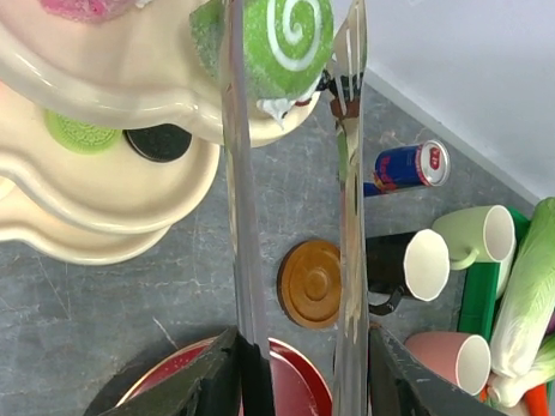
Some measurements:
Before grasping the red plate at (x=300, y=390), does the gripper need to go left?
Yes
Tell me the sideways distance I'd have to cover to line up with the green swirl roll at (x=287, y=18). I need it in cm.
Probably 0.7 cm left.
